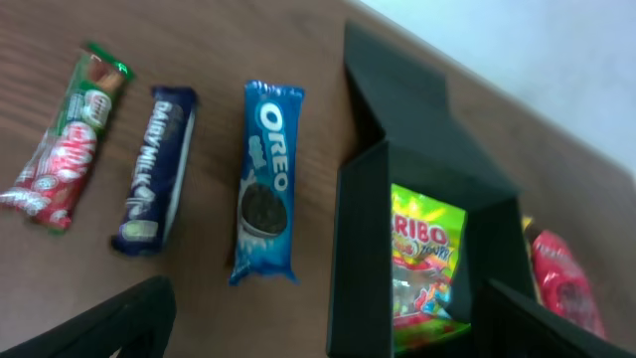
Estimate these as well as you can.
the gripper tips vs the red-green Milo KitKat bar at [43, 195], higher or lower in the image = lower
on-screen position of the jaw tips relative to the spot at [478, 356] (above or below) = above
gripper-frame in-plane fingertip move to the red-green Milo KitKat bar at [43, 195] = left by 6.7 inches, down by 0.9 inches
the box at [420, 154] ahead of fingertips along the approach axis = 8.6 inches
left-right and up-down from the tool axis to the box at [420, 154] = right by 3.8 inches, down by 1.7 inches
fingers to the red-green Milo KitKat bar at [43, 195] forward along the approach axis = 4.0 inches
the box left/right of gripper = right
